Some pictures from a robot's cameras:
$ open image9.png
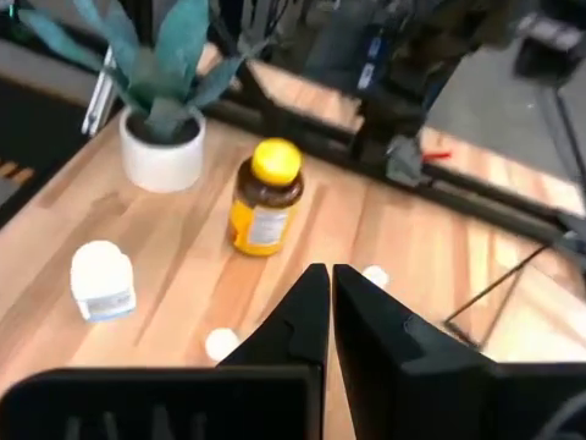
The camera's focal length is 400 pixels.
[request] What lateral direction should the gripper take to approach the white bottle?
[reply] Left.
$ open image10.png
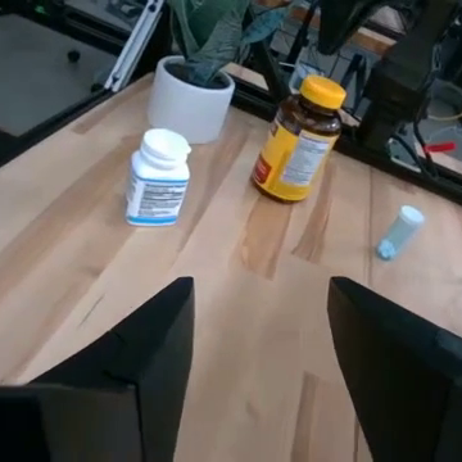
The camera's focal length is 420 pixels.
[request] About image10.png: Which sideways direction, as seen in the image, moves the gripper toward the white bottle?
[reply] Left.
